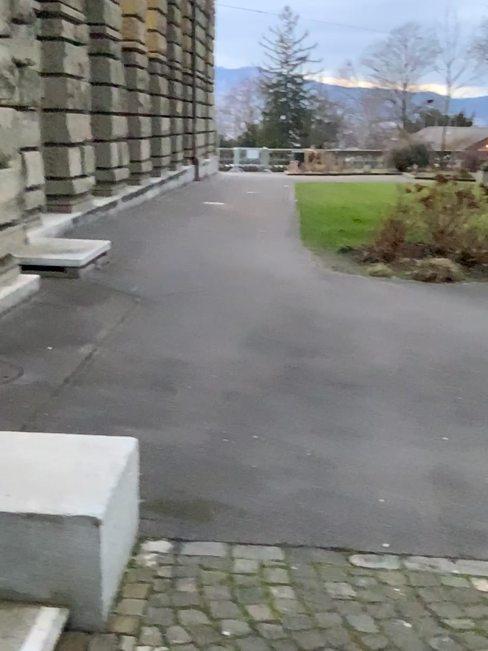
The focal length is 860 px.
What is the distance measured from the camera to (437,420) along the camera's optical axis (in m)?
4.82

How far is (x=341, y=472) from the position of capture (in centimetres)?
400

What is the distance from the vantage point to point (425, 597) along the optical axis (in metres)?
2.93

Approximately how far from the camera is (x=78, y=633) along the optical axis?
257 cm

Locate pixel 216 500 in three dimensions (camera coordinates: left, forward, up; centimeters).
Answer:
(12, 362, -75)

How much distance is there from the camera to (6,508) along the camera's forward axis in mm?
2547

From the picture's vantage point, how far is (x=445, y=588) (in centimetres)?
300

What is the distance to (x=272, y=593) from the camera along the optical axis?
2908 millimetres

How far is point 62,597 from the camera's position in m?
2.58

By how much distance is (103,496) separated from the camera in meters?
2.68
